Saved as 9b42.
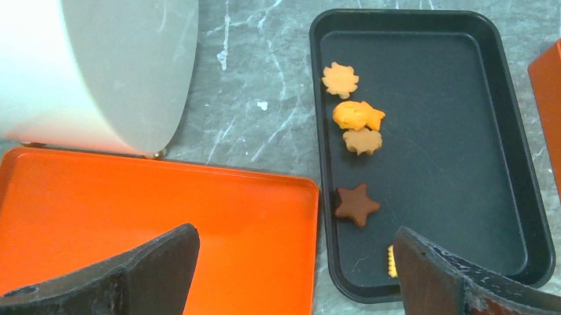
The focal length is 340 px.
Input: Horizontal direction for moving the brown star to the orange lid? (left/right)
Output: left
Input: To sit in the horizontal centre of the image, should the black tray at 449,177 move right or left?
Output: left
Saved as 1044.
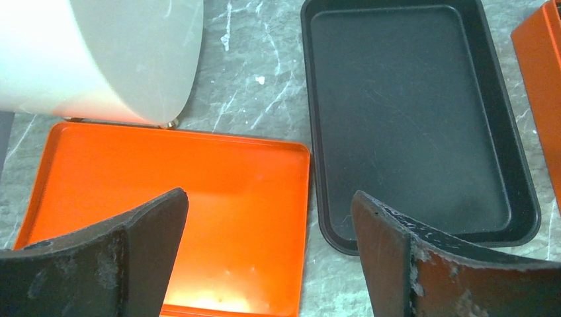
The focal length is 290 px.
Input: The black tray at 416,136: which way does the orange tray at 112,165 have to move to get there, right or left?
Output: right
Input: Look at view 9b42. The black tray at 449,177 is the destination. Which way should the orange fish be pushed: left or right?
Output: right
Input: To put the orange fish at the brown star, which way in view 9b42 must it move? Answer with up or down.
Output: down
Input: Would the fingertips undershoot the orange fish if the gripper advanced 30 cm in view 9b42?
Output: nope
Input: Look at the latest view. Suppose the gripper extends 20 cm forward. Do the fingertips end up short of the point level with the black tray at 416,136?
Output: nope
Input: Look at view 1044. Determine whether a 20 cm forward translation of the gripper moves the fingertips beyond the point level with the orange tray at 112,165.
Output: yep
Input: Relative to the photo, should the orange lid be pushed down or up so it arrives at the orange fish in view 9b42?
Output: up
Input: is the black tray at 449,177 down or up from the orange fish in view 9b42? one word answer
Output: down
